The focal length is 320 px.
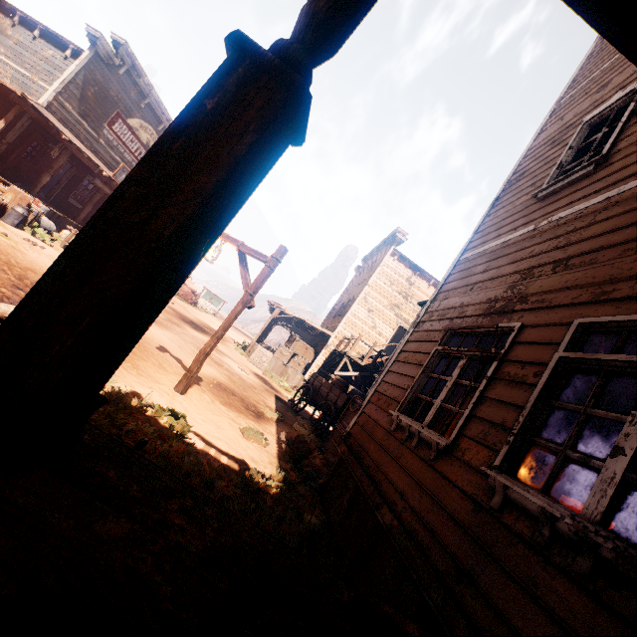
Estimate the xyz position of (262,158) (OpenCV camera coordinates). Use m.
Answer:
(-0.23, -0.64, 1.28)

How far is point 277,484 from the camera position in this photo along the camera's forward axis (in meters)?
4.65

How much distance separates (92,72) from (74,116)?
81.7 inches

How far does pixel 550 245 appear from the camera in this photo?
3736 mm

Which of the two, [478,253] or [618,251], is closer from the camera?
[618,251]

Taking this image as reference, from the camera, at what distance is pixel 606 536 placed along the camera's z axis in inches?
64.7

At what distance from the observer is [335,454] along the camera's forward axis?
25.2ft

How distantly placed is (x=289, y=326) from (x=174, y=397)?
2774cm

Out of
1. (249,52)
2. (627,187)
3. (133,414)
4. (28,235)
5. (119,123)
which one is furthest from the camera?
(119,123)

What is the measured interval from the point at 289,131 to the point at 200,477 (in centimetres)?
354

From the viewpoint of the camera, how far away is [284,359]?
19641mm

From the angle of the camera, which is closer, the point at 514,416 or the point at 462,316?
the point at 514,416

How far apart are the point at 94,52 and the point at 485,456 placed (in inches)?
786

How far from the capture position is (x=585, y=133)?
4.83 metres

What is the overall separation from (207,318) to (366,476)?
25511 millimetres

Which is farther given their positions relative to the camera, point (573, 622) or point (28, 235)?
point (28, 235)

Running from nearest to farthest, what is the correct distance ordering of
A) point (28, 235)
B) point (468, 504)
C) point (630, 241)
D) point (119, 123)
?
point (468, 504), point (630, 241), point (28, 235), point (119, 123)

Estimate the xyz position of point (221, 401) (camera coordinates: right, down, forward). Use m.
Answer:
(-2.17, 1.86, 7.12)

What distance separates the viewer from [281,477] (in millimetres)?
4941

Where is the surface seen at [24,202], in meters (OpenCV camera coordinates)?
(-9.88, -3.89, 10.70)

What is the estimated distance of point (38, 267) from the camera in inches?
304

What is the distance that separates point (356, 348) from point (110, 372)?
19.4 meters

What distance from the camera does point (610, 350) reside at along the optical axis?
2498mm
